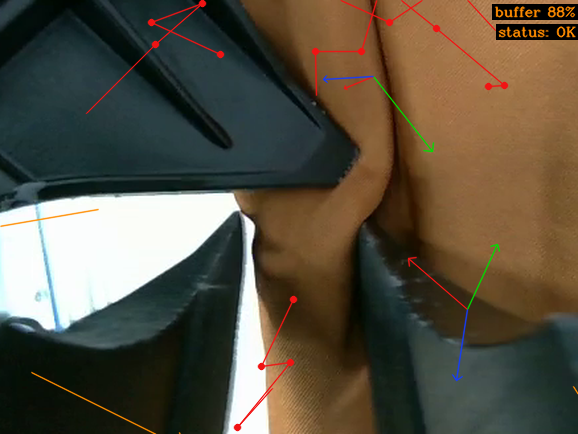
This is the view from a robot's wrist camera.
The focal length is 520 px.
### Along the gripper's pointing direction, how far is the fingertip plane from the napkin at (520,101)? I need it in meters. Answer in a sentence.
The forward distance from the fingertips along the tool axis to the napkin at (520,101) is 0.006 metres.

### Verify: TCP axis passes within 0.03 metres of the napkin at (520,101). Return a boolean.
false

